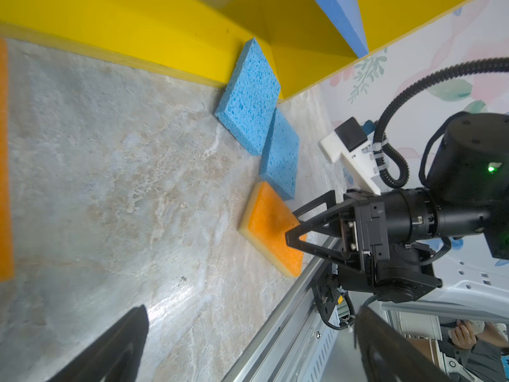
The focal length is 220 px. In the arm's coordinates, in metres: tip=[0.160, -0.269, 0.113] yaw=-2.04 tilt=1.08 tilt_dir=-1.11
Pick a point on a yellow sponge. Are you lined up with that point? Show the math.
Yellow sponge: at (269, 219)
Going straight down, the gripper lands at: (142, 300)
Gap right in the image ≈ 0.134 m
Gap up in the image ≈ 0.076 m
Image right, in the arm's axes = (cos(yaw), sin(yaw)) = (cos(-2.04), sin(-2.04)) = (-0.452, -0.892)
Image up, in the arm's axes = (-sin(yaw), cos(yaw)) = (0.892, -0.452)
Move = gap right × image right + gap up × image up = 0.134 × (-0.452, -0.892) + 0.076 × (0.892, -0.452) = (0.007, -0.154) m
New position = tip + move = (0.160, -0.269) + (0.007, -0.154) = (0.167, -0.423) m
Distance to move = √(0.007² + (-0.154)²) = 0.154 m
Lined up (within 0.02 m)? 0.154 ≥ 0.02, so no
